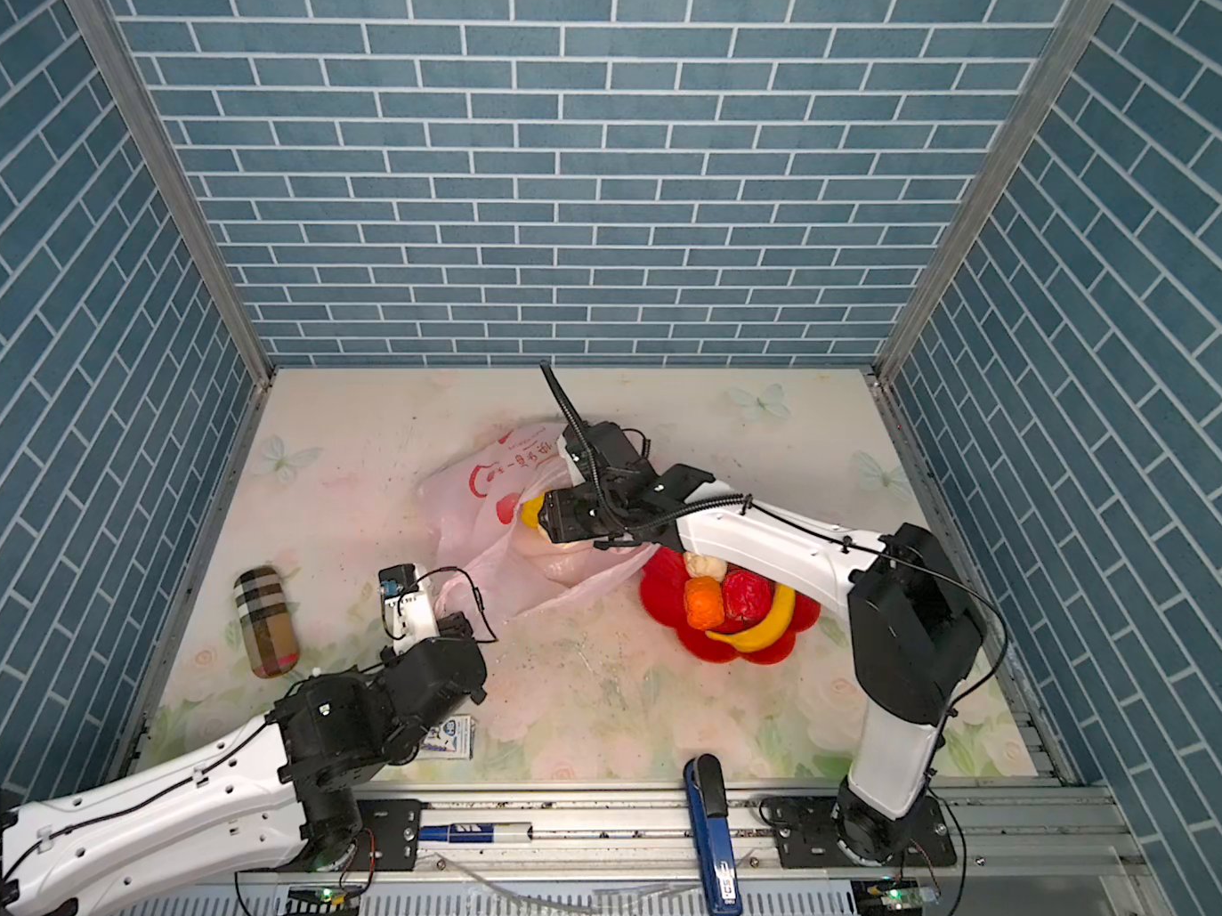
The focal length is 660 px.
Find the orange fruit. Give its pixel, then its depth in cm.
(702, 593), 88.9 cm
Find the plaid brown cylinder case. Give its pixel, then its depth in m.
(271, 634), 0.875 m
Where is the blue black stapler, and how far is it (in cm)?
(702, 766), 75.7 cm
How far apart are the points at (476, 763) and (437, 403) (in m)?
0.605
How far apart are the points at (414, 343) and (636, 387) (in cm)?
42.4
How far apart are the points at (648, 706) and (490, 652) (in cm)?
22.0
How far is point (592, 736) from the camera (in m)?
0.827
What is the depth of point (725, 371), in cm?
126.4
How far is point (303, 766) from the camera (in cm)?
50.9
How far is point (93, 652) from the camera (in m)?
0.806
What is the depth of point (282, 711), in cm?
53.4
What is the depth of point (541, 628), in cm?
91.2
